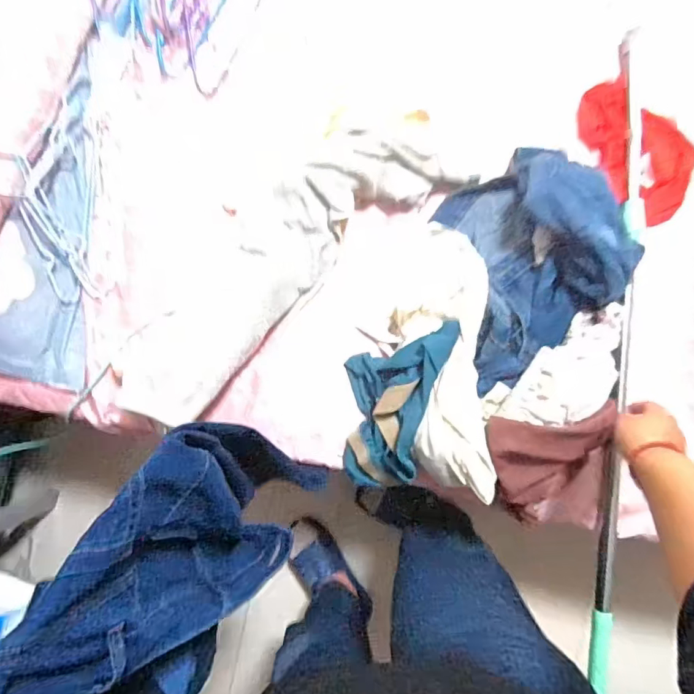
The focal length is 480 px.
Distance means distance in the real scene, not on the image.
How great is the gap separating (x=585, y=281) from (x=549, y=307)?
5.4 cm

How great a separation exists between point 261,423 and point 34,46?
0.663 m

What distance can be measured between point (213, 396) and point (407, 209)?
1.342 ft

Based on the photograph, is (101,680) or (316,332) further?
(316,332)

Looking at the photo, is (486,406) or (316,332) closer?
(486,406)

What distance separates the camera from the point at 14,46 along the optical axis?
2.323ft

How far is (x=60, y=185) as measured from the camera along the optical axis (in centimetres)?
75.0

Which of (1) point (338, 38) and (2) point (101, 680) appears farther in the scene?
(1) point (338, 38)

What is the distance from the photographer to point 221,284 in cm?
72.4

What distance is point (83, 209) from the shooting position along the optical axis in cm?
76.5

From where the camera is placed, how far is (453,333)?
2.114ft

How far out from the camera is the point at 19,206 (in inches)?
28.57

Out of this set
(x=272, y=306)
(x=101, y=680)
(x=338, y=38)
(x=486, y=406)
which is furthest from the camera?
(x=338, y=38)

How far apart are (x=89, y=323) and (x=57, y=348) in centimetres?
6.8

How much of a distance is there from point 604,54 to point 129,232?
787 millimetres

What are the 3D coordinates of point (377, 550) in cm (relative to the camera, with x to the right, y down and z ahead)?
(7.5, 50.7, 119.6)

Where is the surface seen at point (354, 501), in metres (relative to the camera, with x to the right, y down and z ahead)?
(0.018, 0.401, 1.251)

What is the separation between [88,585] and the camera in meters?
0.326

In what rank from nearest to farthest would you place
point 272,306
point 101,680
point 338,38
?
point 101,680 < point 272,306 < point 338,38

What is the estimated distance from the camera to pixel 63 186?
2.465 feet

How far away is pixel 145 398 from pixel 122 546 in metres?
0.389

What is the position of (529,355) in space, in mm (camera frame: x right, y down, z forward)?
(242, 12, 638)

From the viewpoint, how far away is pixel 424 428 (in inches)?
25.40
